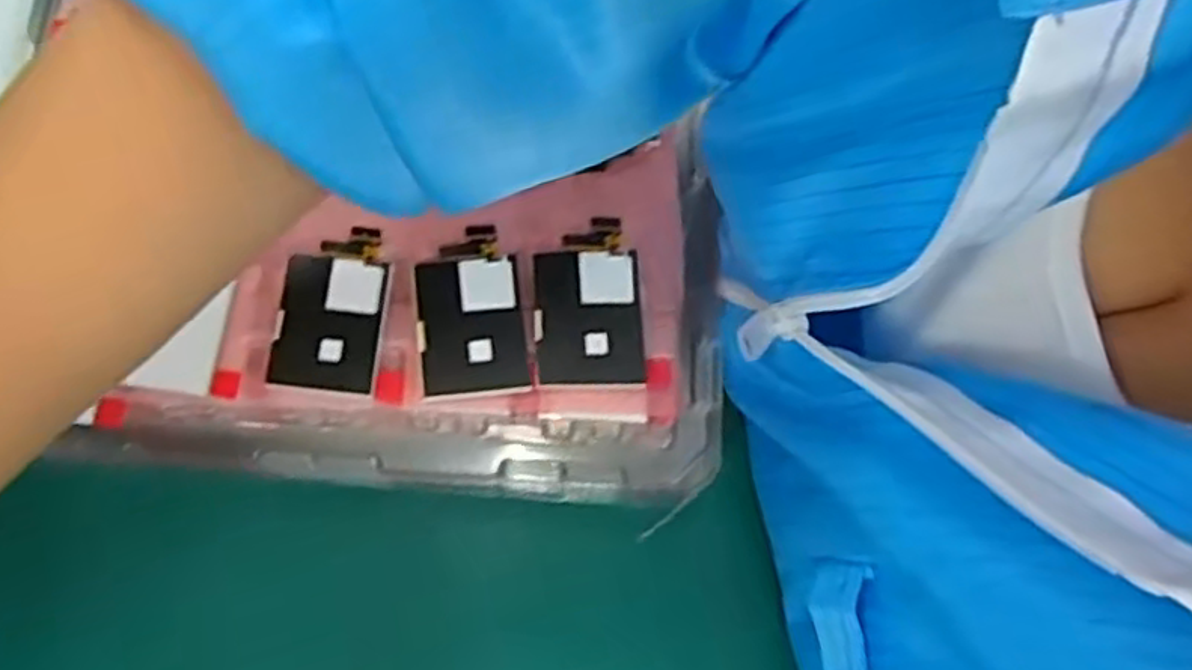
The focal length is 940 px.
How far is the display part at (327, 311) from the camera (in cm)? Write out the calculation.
Opposite edges: (354, 226), (327, 392)
Real span: about 5.5 cm
Span in pixels = sqrt((354 - 327)^2 + (392 - 226)^2) = 168 px
Depth = focal length * real span / span in pixels = 940 * 5.5 / 168 = 30.8 cm
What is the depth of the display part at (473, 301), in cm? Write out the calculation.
Opposite edges: (467, 226), (483, 394)
Real span: about 5.5 cm
Span in pixels = sqrt((483 - 467)^2 + (394 - 226)^2) = 169 px
Depth = focal length * real span / span in pixels = 940 * 5.5 / 169 = 30.6 cm
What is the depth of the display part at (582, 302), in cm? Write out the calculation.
Opposite edges: (596, 218), (605, 387)
Real span: about 5.6 cm
Span in pixels = sqrt((605 - 596)^2 + (387 - 218)^2) = 169 px
Depth = focal length * real span / span in pixels = 940 * 5.6 / 169 = 31.1 cm
